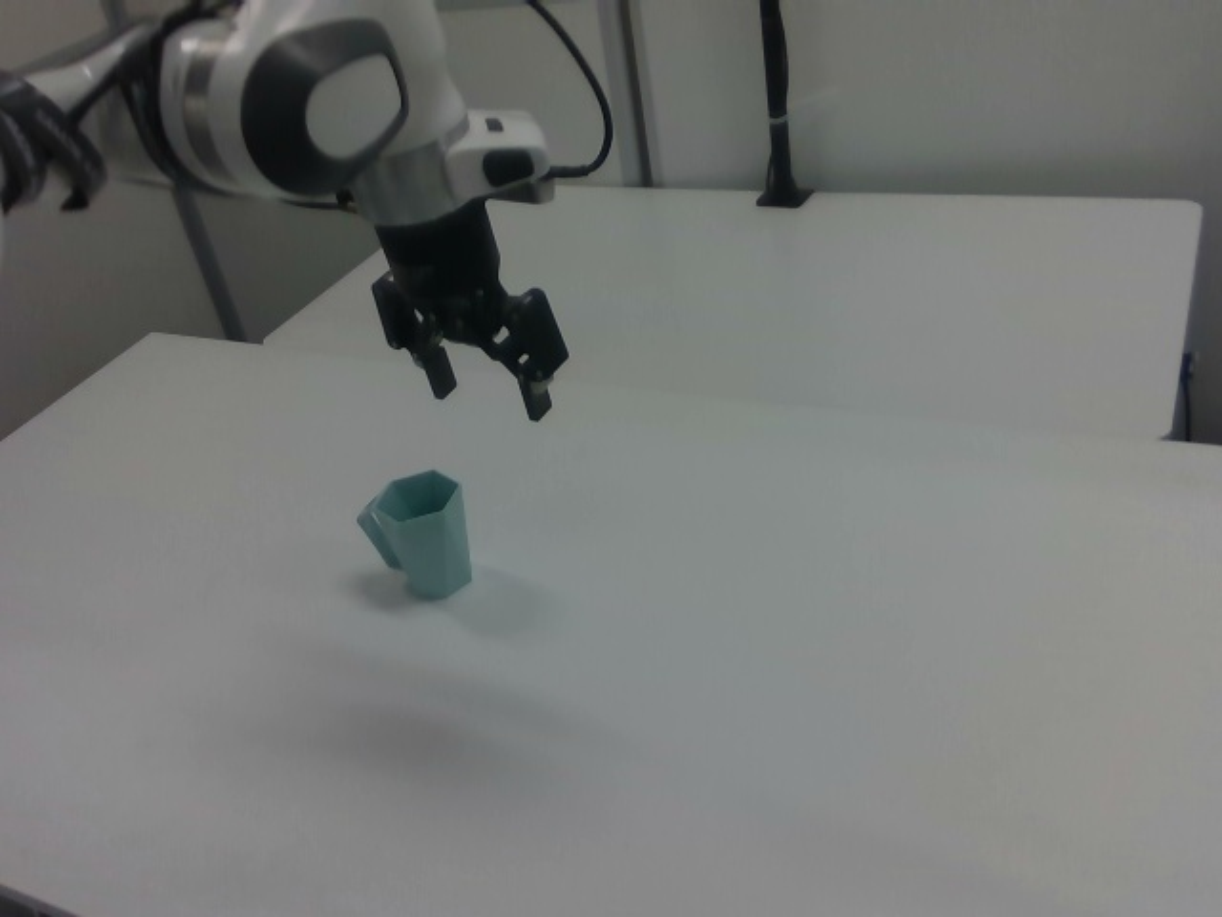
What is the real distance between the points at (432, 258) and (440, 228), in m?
0.020
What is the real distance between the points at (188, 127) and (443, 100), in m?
0.154
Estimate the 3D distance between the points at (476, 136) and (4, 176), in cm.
26.5
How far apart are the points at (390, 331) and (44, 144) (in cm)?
28.5
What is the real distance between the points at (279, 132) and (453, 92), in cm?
14.2
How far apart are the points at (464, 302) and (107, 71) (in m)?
0.256
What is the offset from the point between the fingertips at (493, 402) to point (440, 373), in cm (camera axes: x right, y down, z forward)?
-4.1, -2.2, 0.9
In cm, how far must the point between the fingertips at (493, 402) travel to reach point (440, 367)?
4.9
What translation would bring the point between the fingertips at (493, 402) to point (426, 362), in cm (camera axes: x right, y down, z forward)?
-4.9, -2.9, -0.5
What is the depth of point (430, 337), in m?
0.828
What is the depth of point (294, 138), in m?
0.605
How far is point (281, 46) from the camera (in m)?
0.596
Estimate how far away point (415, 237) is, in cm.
73.7
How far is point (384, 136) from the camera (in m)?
0.658
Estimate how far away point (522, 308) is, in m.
0.759
